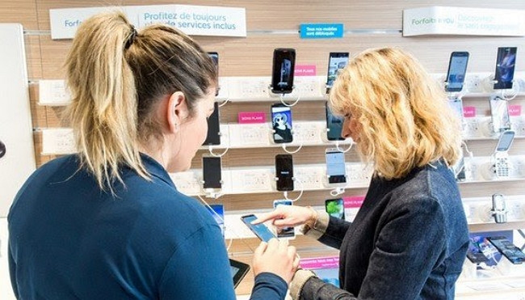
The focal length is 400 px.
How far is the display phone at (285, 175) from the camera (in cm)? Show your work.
Edges: (283, 153), (285, 191)
Actual size across the view ≈ 17.4 cm
Size in pixels = √((285 − 283)² + (191 − 153)²) = 38 px
Distance from the camera = focal length × actual size ÷ size in pixels = 400 × 17.4 ÷ 38 = 183.2 cm
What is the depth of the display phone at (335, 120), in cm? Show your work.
Edges: (327, 102), (330, 140)
Actual size across the view ≈ 17.9 cm
Size in pixels = √((330 − 327)² + (140 − 102)²) = 38 px
Distance from the camera = focal length × actual size ÷ size in pixels = 400 × 17.9 ÷ 38 = 188.4 cm
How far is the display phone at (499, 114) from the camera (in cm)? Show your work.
Edges: (495, 95), (499, 133)
Actual size across the view ≈ 18.7 cm
Size in pixels = √((499 − 495)² + (133 − 95)²) = 38 px
Distance from the camera = focal length × actual size ÷ size in pixels = 400 × 18.7 ÷ 38 = 196.8 cm
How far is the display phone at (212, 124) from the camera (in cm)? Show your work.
Edges: (215, 102), (215, 145)
Actual size across the view ≈ 19.4 cm
Size in pixels = 145 − 102 = 43 px
Distance from the camera = focal length × actual size ÷ size in pixels = 400 × 19.4 ÷ 43 = 180.5 cm
